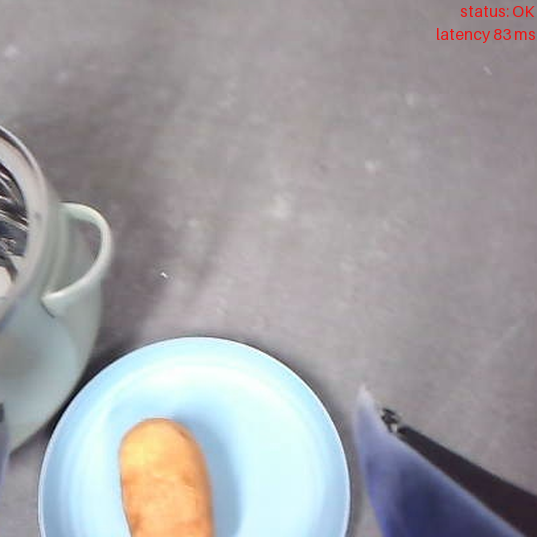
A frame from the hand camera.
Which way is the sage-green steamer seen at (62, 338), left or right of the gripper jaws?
left
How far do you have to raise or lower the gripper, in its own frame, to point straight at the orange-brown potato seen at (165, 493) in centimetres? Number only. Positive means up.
-16.1
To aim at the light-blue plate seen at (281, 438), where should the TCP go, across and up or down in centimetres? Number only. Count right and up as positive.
6.7, -16.4
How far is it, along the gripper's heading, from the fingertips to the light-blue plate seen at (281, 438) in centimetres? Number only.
23.5
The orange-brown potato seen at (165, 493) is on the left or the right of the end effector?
left
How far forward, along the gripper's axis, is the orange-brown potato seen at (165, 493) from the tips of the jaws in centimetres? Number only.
17.4
